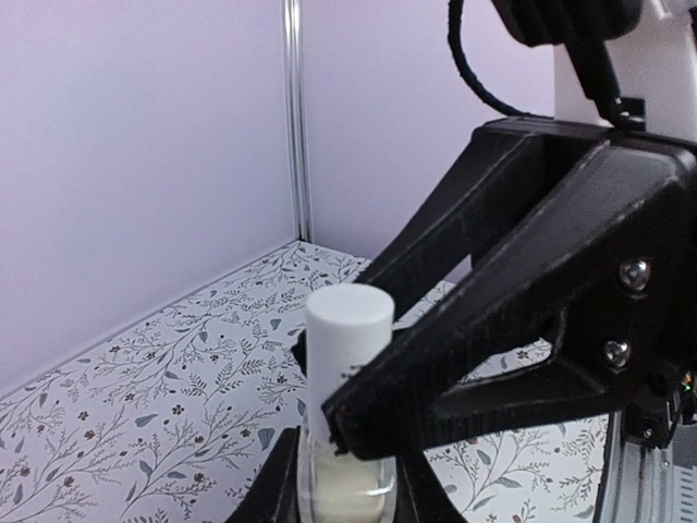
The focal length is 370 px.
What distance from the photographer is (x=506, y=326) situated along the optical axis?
5.6 centimetres

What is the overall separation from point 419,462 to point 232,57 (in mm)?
763

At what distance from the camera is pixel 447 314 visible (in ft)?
0.20

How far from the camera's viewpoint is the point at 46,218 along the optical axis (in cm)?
43.6

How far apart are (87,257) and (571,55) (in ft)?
2.12

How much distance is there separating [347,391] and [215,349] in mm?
512

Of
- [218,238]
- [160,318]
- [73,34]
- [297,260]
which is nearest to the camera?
[73,34]

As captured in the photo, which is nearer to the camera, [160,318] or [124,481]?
[124,481]

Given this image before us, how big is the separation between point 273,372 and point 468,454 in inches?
10.65

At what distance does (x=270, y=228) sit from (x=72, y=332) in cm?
49.1

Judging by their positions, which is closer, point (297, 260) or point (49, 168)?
point (49, 168)

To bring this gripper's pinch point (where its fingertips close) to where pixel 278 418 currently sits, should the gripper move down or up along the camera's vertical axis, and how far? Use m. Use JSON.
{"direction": "down", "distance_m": 0.139}

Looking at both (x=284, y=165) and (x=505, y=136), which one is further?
(x=284, y=165)

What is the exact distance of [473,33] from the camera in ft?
1.76

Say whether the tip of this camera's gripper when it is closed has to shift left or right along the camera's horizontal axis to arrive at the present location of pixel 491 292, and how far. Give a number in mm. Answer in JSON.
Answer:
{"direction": "right", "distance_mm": 24}

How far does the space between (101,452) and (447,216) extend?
1.532 ft

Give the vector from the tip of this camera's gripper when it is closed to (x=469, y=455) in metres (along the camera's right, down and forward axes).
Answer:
(0.134, 0.161, 0.250)

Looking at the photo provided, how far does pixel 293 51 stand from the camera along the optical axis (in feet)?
2.45

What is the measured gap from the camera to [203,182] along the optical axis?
67.1 cm

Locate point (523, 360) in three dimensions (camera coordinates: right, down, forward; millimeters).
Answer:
(255, 148, 476)

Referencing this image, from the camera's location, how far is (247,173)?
0.76m

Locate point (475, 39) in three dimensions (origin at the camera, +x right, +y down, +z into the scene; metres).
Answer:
(0.225, -0.374, 0.540)

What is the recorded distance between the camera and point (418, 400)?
0.193ft

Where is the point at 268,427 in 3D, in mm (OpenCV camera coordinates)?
(-88, 196, 391)

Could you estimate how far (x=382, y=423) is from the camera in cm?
5.9

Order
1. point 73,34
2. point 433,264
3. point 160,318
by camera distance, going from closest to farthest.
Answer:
point 433,264 < point 73,34 < point 160,318

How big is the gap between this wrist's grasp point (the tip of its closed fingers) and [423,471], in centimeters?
3.3
